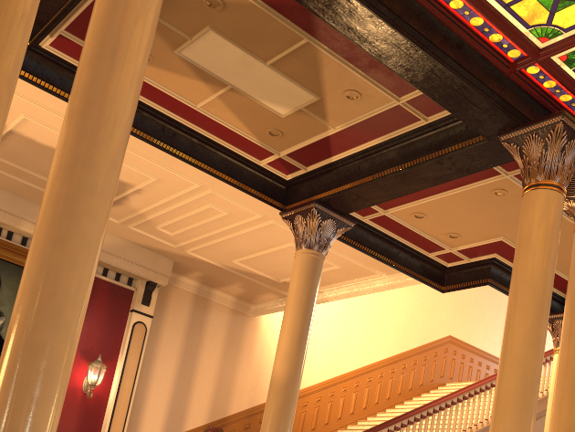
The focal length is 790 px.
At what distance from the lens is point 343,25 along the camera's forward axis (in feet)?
21.2

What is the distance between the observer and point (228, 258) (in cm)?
1292

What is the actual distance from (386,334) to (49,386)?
45.2ft

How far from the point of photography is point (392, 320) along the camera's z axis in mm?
17310

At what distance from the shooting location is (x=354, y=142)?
864cm

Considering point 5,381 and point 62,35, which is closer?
point 5,381

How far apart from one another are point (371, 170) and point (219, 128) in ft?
5.56

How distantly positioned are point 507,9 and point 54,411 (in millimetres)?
4518

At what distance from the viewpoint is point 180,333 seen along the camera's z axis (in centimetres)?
1394

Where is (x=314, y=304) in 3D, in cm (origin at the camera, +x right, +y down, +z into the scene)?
(32, 101, 922)

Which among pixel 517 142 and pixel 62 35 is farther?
pixel 62 35

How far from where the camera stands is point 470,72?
6.84 meters

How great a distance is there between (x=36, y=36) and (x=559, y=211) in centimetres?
481

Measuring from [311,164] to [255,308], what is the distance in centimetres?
625

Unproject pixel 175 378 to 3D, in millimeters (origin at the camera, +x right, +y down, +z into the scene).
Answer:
(-1941, 2804, 13683)

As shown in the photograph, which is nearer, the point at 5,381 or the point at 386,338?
the point at 5,381

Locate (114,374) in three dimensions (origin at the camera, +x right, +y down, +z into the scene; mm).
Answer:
(-2801, 2547, 12730)

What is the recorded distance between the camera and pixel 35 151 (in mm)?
10559

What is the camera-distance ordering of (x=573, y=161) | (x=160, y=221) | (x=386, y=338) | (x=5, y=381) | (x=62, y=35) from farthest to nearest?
(x=386, y=338)
(x=160, y=221)
(x=62, y=35)
(x=573, y=161)
(x=5, y=381)

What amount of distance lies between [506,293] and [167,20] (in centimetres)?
605

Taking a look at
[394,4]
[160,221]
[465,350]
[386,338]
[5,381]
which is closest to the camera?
[5,381]

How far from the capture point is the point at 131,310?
43.1 ft

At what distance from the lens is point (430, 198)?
9435mm
